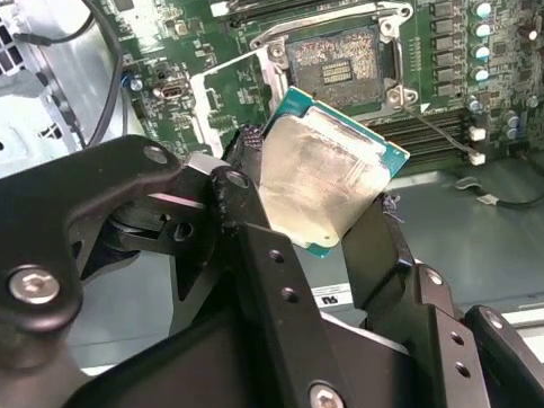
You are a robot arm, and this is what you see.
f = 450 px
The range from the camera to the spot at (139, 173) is 9.6cm.
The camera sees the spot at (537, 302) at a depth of 22.5cm.
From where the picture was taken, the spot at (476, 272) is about 25.3cm away.
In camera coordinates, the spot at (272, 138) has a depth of 13.7cm.
